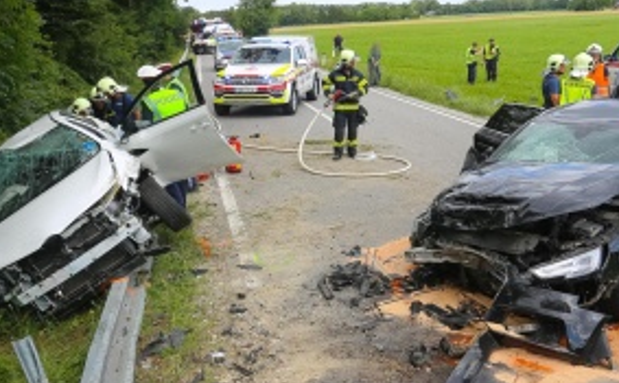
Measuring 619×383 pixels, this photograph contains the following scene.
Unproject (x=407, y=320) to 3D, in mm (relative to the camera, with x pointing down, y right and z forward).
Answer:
(1023, 797, 5140)

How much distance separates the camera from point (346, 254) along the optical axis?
668cm

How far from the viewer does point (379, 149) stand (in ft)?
38.8

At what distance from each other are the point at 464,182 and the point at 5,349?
3980mm

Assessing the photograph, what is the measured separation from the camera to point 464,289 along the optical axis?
217 inches

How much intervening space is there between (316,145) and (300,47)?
21.9 ft

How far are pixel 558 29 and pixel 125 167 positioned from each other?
7250 cm

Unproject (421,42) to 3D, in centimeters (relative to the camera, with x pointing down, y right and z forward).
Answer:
(-1427, 1083, 6121)

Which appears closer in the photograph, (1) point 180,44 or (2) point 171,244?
(2) point 171,244

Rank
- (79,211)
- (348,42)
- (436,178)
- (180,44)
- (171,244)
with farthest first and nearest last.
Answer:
(348,42)
(180,44)
(436,178)
(171,244)
(79,211)

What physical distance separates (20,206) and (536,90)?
19176 mm

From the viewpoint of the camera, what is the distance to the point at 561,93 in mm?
10085

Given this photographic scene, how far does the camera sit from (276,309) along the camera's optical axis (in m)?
5.57

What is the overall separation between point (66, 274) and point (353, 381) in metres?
2.68

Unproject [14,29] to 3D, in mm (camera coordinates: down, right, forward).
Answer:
(-1999, -3603, 8186)

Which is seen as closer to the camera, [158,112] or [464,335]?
[464,335]

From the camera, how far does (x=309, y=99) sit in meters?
19.1

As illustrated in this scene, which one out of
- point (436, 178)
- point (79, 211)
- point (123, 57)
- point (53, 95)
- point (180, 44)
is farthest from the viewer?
point (180, 44)

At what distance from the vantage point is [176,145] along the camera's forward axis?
23.3 ft

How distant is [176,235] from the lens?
7.65 meters

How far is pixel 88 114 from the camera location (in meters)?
8.60

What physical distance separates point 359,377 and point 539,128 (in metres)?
3.23

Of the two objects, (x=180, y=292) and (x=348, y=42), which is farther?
(x=348, y=42)
